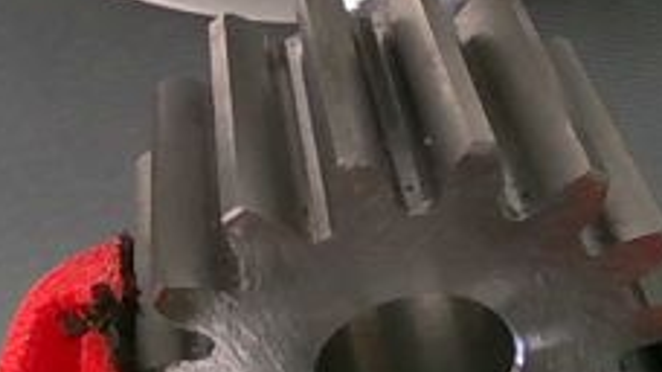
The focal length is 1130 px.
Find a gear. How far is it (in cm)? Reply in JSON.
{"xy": [407, 274], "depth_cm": 7.7}
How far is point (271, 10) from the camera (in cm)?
14.7
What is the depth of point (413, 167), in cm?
7.7
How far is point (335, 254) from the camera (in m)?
0.08
